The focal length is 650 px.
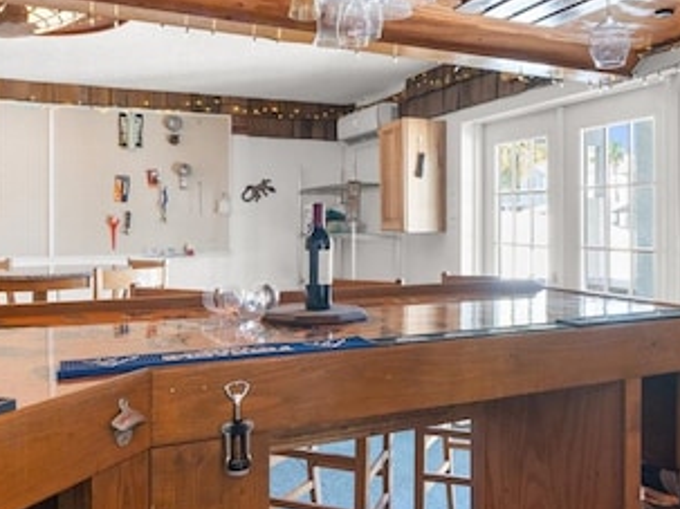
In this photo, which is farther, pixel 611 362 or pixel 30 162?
pixel 30 162

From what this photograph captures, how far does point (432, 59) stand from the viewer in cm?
274

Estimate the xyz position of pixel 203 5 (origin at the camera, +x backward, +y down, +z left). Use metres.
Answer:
(-2.35, -0.89, 0.48)

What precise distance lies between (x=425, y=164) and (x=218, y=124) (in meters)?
2.08

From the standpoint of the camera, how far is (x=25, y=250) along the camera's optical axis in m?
5.08

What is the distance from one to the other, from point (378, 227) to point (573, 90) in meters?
2.28

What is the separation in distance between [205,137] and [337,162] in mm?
1207

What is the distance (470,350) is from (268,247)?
473 centimetres

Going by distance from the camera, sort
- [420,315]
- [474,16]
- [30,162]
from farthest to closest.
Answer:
[30,162]
[474,16]
[420,315]

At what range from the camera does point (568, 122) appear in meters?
3.48

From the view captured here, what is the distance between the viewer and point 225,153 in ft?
18.5

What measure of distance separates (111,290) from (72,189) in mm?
1485

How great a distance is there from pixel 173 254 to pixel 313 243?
409 centimetres

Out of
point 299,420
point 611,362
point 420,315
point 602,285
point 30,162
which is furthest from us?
point 30,162

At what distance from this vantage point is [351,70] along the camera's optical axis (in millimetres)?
4598

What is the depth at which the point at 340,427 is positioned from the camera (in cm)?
147

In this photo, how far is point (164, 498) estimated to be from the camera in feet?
3.31

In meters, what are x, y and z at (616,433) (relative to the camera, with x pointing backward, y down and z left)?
(-1.42, 0.40, -0.63)

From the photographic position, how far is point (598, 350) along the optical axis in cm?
136

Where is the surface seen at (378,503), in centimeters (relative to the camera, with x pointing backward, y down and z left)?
(-275, 106, -17)

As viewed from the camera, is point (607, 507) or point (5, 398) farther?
point (607, 507)

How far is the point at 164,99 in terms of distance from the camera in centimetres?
544
